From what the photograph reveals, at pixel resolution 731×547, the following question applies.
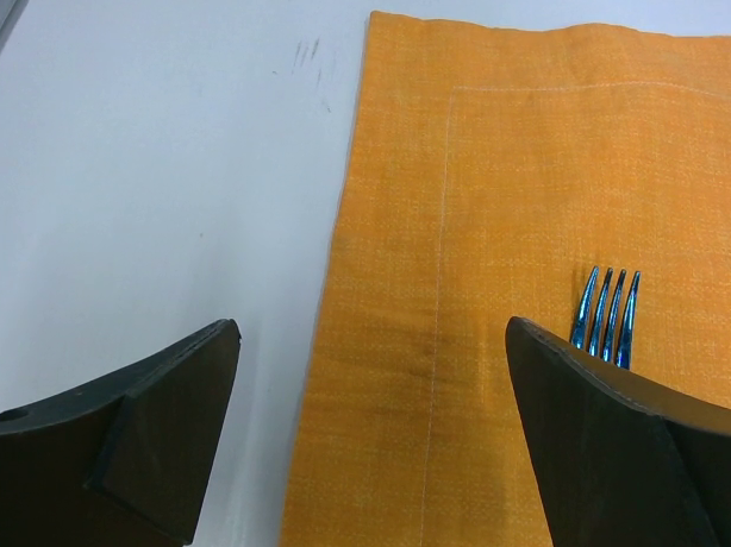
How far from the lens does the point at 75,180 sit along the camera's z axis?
0.708 feet

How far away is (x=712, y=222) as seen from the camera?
19.4 centimetres

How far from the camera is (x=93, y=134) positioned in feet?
0.74

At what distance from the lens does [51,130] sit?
0.748ft

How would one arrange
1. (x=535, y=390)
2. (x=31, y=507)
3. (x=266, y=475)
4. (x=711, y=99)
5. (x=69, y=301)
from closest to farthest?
(x=31, y=507)
(x=535, y=390)
(x=266, y=475)
(x=69, y=301)
(x=711, y=99)

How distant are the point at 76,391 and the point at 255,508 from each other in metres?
0.09

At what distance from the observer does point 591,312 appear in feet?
0.59

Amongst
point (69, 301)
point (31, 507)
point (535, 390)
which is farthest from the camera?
point (69, 301)

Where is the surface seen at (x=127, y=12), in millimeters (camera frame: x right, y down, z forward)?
(-134, -148, 259)

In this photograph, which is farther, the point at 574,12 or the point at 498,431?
the point at 574,12

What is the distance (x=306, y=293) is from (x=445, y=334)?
5.8cm

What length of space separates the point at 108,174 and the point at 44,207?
3.2cm

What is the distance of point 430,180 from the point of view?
20.7 cm

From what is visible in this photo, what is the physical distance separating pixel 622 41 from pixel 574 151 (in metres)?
0.08

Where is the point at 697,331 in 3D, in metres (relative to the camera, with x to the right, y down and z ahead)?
(0.129, 0.022, 0.178)

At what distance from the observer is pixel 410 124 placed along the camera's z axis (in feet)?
0.72

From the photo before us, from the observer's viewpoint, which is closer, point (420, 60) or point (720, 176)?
point (720, 176)

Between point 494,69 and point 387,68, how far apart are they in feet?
0.18

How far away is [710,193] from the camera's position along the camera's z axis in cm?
19.9

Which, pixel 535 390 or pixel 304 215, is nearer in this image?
pixel 535 390

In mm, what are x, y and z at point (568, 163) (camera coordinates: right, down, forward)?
(91, -49, 206)

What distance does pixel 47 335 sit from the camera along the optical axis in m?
0.19

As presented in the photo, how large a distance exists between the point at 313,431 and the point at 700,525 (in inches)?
4.95
